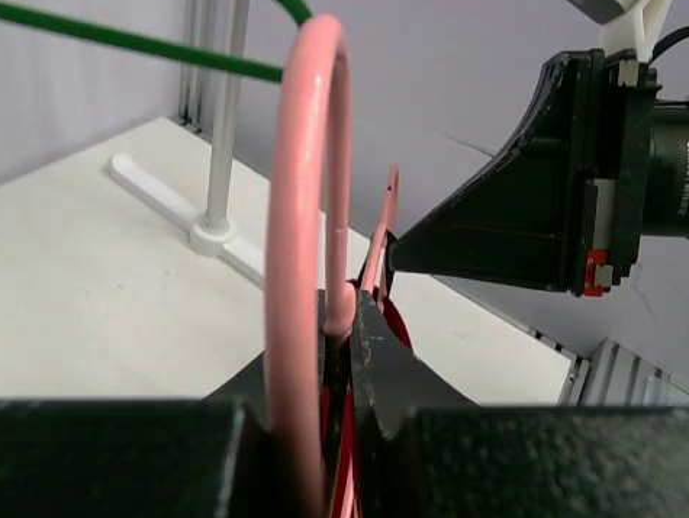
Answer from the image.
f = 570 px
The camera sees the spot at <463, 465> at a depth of 33mm.
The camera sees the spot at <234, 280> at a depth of 680mm.
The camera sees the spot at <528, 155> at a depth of 228mm.
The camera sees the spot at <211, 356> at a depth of 598mm.
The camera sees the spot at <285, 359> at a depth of 66mm.
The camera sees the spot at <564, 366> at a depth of 719mm.
